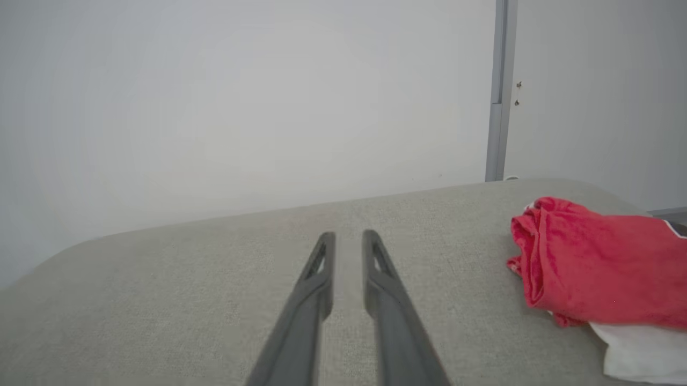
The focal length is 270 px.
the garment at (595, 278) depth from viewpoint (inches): 8.0
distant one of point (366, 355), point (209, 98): point (209, 98)
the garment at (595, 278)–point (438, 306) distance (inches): 4.9
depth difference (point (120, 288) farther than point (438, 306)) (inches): 4.6
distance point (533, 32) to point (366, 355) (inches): 24.4
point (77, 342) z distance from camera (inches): 11.2
